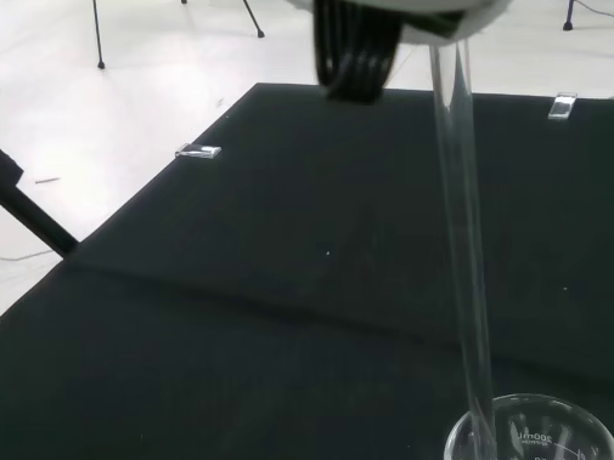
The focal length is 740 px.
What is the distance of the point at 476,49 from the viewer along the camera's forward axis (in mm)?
2471

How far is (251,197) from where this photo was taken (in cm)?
66.6

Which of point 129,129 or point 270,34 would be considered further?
point 270,34

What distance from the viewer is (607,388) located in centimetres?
42.8

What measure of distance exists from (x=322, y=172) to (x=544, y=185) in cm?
19.4

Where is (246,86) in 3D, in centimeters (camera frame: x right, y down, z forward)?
(-20.9, -49.6, 257.7)

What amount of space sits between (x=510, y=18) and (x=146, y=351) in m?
2.397

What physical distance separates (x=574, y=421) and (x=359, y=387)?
0.174m

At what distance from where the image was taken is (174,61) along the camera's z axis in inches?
113.20

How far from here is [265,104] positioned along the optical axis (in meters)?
0.810

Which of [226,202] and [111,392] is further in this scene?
[226,202]

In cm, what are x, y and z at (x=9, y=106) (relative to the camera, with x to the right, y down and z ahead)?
(-110.3, -46.0, 280.5)

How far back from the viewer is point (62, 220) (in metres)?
2.082

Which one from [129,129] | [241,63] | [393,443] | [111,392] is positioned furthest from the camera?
[241,63]

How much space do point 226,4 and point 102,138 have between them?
45.25 inches

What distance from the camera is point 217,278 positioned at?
579 millimetres

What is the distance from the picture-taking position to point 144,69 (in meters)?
2.860

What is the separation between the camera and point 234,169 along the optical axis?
2.334ft

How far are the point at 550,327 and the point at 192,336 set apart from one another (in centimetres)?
24.4

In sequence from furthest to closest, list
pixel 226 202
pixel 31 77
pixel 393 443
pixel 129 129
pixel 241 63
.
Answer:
1. pixel 31 77
2. pixel 241 63
3. pixel 129 129
4. pixel 226 202
5. pixel 393 443

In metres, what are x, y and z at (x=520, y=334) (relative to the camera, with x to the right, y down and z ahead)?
(0.137, 0.067, 0.474)

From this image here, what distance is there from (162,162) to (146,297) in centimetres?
172.4
